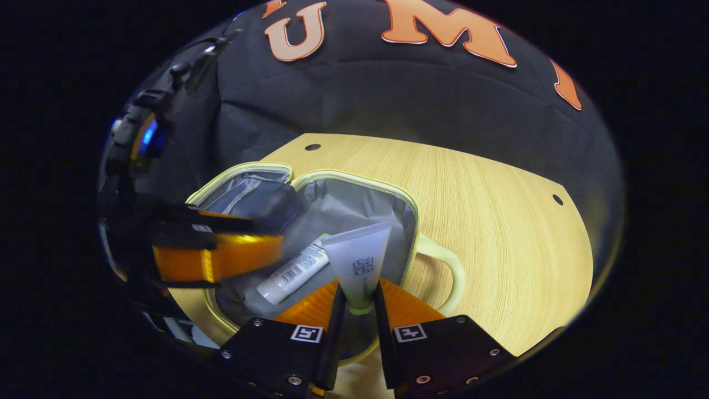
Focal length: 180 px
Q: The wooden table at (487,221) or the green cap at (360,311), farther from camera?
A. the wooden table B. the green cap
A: A
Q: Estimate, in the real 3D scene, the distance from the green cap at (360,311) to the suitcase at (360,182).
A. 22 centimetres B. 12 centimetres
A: A
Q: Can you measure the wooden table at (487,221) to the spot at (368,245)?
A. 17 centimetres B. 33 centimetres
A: B
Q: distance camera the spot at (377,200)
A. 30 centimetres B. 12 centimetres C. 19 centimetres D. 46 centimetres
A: A
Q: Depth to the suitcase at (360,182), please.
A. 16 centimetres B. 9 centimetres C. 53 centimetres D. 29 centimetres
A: D
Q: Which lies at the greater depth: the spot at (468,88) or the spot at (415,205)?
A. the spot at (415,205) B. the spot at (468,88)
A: B
